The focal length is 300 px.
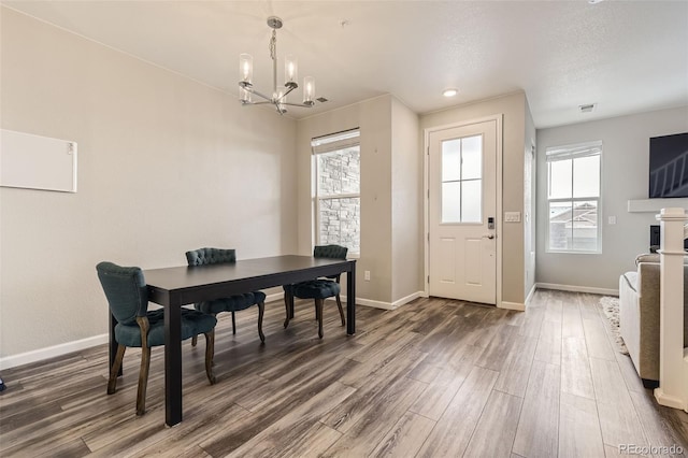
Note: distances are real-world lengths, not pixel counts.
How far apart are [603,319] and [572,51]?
113 inches

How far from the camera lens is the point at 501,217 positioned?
12.8 feet

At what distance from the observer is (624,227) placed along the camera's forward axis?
446 cm

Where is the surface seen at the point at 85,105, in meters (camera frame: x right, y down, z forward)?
(-2.29, -1.09, 2.68)

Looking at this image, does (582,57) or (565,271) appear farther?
(565,271)

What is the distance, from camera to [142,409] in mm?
1727

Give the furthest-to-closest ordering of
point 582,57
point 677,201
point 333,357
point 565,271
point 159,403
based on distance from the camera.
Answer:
point 565,271
point 677,201
point 582,57
point 333,357
point 159,403

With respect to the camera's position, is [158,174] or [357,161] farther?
[357,161]

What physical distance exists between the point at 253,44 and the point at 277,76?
57 cm

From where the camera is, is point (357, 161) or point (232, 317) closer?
point (232, 317)

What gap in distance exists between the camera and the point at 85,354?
8.43 feet

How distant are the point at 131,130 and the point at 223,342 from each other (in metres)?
2.23

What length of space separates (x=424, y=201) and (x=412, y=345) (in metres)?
2.36

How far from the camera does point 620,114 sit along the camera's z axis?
175 inches

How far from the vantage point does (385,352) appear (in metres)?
2.61

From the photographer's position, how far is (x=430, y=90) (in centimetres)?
372

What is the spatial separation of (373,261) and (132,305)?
279cm

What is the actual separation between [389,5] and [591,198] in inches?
175

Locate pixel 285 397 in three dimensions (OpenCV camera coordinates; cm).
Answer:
(-37, 107, 192)

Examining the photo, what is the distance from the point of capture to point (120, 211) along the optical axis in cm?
287

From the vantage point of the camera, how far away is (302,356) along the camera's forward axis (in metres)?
2.52

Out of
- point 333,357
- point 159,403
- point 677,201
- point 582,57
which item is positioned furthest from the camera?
point 677,201

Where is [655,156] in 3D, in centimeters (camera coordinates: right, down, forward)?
(436, -102, 423)
